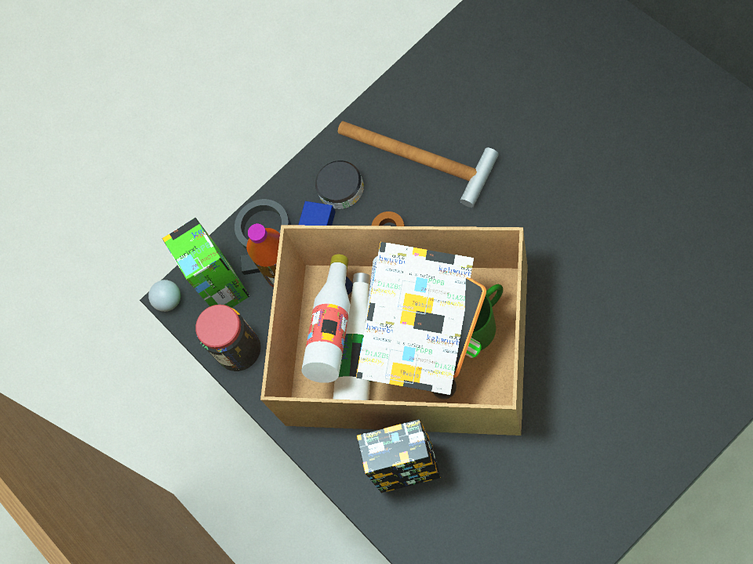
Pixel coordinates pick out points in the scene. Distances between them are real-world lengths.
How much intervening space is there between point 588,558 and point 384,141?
0.818 metres

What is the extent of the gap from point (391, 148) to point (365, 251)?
0.759 feet

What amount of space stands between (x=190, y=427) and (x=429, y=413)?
124.3 cm

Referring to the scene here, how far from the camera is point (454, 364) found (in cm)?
184.2

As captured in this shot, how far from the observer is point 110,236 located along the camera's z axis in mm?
3165

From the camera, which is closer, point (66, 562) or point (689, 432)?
point (66, 562)

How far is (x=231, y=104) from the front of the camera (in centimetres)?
325.3

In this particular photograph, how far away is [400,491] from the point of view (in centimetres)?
191.8

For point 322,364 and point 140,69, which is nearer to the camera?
point 322,364

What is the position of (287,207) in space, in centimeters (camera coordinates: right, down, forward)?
(-16.4, -13.8, 214.1)

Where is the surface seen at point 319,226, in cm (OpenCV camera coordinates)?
(-9.4, -9.1, 192.6)

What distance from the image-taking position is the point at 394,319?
1852 millimetres

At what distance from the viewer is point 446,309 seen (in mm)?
1852

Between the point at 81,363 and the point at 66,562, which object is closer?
the point at 66,562

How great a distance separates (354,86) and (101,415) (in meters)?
1.114

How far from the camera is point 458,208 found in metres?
2.084

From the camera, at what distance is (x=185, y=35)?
3.362m

